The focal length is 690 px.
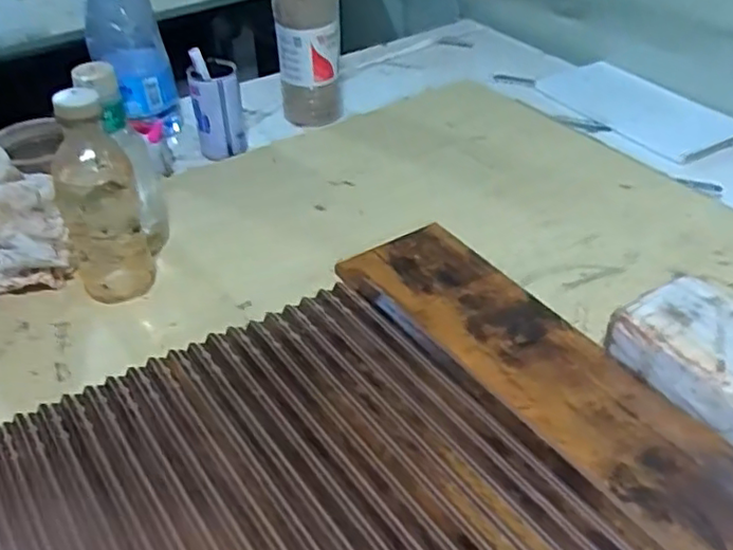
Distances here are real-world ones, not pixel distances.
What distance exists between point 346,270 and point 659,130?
54.6 cm

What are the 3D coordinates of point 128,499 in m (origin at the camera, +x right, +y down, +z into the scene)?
(-0.167, 0.158, 0.483)

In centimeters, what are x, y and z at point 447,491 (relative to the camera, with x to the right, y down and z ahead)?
(5.7, 15.1, 48.1)

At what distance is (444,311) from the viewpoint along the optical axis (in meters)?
0.68

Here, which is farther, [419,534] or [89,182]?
[89,182]

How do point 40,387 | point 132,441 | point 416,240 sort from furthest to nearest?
point 416,240, point 40,387, point 132,441

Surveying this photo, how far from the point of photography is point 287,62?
0.98 metres

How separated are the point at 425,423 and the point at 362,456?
55mm

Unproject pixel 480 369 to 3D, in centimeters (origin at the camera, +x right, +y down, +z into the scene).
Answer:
(10.2, 8.5, 61.5)

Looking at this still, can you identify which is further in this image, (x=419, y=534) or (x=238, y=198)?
(x=238, y=198)

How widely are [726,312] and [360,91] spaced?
0.72 metres

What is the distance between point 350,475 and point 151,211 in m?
0.42

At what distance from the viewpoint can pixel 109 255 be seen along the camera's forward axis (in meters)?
0.68

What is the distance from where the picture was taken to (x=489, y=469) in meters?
0.49

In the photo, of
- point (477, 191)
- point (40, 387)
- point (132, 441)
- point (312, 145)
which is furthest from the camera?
point (312, 145)

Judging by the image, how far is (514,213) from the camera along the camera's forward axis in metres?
0.81

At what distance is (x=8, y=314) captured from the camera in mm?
695

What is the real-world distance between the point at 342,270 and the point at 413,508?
11.64 inches

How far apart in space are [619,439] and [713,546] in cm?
9.9

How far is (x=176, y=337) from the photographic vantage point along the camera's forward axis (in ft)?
2.19

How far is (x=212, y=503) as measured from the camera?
0.48 meters

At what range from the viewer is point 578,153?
92.2cm

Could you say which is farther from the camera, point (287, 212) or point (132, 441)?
point (287, 212)
